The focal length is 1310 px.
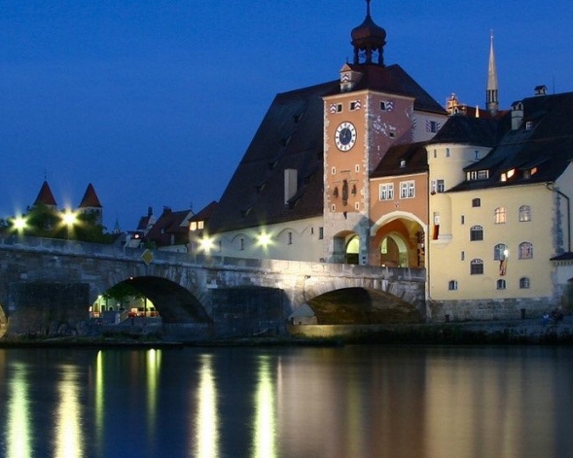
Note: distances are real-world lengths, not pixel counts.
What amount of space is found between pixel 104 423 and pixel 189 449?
3.94m

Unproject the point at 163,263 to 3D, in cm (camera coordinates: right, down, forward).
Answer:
(-565, 157, 6021)

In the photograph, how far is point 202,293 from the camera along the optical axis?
203 ft

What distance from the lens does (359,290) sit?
240 ft

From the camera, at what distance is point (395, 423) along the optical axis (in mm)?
21022

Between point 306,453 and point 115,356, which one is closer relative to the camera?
point 306,453

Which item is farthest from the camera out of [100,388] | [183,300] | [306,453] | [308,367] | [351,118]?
[351,118]

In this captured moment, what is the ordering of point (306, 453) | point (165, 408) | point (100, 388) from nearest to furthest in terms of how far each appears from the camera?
1. point (306, 453)
2. point (165, 408)
3. point (100, 388)

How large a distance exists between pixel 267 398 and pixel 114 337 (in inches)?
1280

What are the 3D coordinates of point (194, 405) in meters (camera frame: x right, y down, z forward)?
(-1.70, 3.27, 24.10)

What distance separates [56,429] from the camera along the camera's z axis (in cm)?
1904

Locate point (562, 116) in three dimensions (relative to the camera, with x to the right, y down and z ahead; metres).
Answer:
(14.67, -6.02, 71.35)

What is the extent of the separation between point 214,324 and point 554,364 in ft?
74.8

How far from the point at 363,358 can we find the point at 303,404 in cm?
2375

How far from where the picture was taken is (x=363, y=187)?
7651 cm

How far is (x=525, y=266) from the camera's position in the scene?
67.8 metres

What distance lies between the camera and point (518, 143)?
72173 mm

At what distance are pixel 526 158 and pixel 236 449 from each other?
181 ft

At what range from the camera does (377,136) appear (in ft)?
253

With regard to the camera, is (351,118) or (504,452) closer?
(504,452)

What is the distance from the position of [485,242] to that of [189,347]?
1990cm

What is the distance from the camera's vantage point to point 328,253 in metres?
78.2
